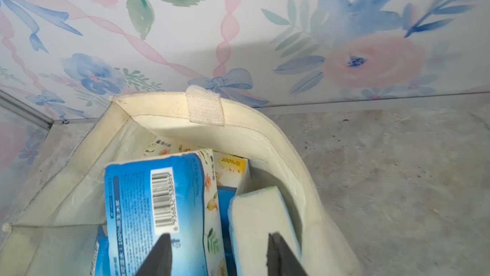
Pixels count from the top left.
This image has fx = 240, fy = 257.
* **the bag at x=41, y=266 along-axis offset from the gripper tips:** 9.5 cm
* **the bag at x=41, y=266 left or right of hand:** Left
